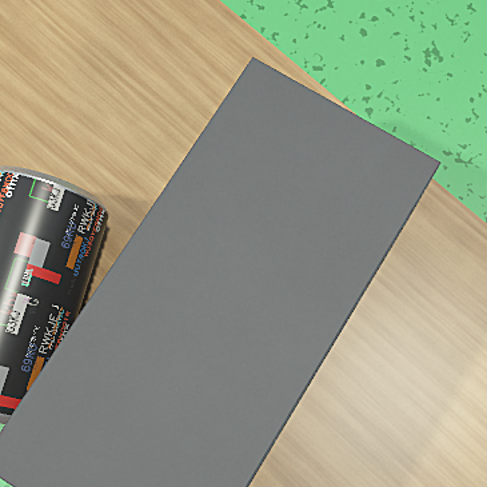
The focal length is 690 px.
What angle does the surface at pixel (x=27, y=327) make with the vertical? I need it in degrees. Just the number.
49
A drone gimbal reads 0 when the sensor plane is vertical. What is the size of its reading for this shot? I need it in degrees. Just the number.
74
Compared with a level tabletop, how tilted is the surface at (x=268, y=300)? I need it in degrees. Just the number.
0
